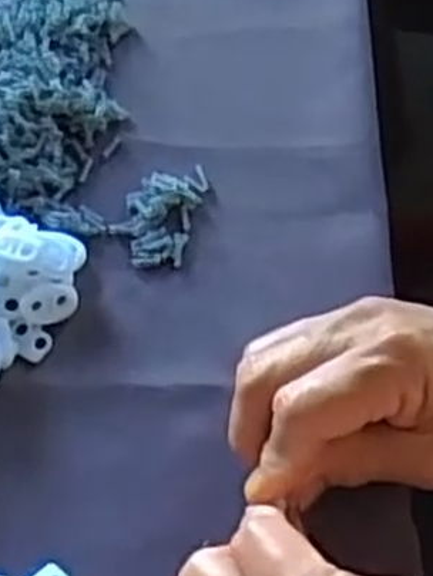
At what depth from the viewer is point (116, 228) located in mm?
433

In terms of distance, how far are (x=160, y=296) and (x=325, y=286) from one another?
0.068 m

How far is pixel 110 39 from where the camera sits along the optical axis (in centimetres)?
48.1

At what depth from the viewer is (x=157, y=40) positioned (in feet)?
1.599

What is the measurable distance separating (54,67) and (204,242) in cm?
10.9

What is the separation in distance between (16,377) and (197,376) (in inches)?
2.73

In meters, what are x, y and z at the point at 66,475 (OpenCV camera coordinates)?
(-0.054, 0.067, 0.385)

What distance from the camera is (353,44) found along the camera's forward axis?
474 mm

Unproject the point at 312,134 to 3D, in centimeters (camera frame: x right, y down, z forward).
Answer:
(4.4, -6.9, 45.8)

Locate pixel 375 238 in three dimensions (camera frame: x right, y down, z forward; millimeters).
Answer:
(67, -21, 431)

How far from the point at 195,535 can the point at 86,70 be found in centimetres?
21.4

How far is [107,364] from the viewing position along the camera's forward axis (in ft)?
1.325

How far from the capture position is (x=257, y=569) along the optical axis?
0.318 m

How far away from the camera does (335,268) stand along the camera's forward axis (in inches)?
16.79

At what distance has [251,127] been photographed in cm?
46.2

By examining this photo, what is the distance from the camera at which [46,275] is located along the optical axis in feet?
1.350
